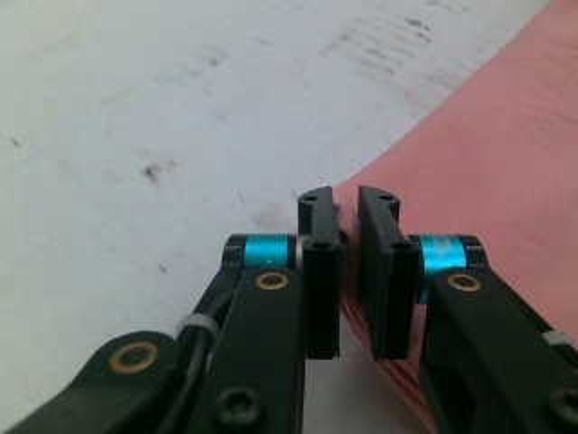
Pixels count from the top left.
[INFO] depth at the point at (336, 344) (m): 0.087
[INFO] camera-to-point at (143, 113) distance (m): 0.177
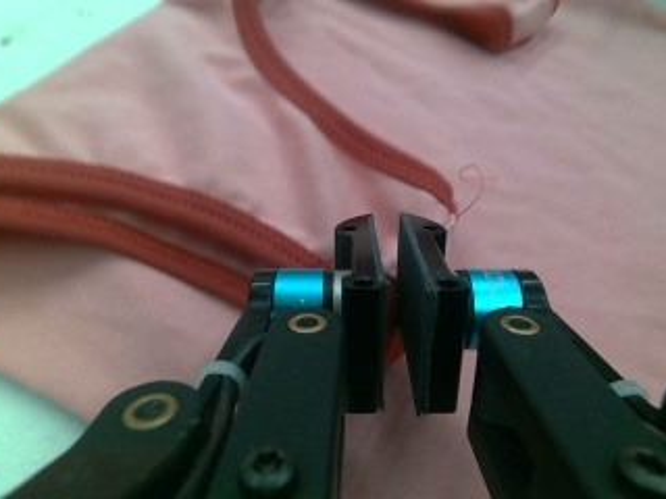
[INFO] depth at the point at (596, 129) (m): 0.180
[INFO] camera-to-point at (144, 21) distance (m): 0.172
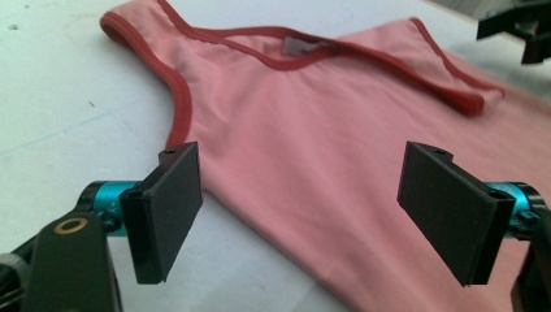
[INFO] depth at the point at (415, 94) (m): 0.242
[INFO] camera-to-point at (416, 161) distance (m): 0.094
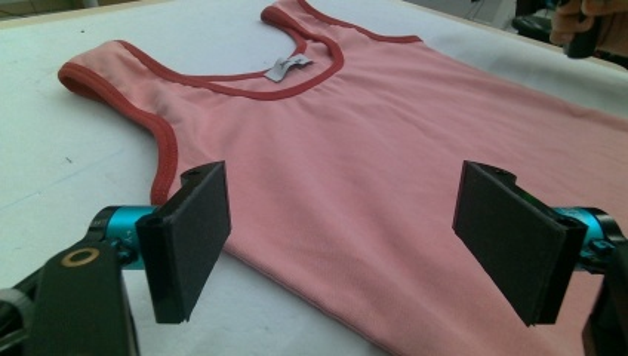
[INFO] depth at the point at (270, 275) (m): 0.132
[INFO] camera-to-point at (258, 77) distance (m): 0.268
